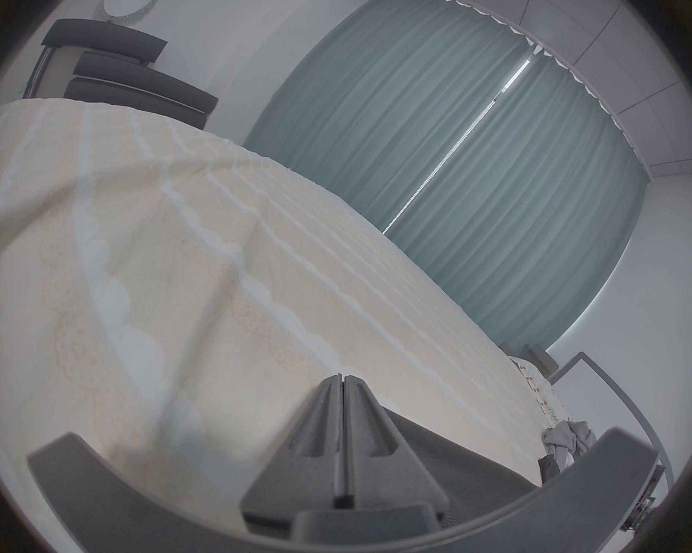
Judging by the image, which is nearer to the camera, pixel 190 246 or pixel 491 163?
pixel 190 246

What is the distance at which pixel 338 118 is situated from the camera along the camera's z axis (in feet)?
4.233

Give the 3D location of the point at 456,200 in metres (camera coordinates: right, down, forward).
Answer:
(0.755, -0.523, 1.185)

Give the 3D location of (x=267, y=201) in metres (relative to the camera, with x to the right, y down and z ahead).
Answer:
(-0.104, -0.101, 0.240)

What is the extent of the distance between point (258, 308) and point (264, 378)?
4.0 cm

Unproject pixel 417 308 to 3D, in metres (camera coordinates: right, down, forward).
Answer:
(0.125, 0.056, 0.330)

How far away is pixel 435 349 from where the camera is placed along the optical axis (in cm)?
23.3

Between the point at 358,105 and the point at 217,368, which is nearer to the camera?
the point at 217,368

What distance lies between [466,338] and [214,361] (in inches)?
21.99

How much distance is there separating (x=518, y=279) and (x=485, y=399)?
1406 millimetres

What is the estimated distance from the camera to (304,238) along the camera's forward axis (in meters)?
0.227

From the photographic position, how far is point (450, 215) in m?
1.221

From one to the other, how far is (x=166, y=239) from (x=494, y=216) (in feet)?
5.175

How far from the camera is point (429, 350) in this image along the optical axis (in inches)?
8.57

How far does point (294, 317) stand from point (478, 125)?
1.707 metres

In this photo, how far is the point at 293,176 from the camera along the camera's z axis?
0.589 m

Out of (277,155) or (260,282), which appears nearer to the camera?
(260,282)

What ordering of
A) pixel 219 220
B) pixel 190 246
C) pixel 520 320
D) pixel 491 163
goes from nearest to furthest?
1. pixel 190 246
2. pixel 219 220
3. pixel 491 163
4. pixel 520 320

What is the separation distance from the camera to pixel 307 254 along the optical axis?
0.197 metres

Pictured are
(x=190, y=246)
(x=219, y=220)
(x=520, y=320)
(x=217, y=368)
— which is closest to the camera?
(x=217, y=368)

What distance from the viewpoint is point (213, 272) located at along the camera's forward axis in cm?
9.4

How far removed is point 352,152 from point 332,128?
0.937ft

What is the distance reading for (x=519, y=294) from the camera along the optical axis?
1.157 metres
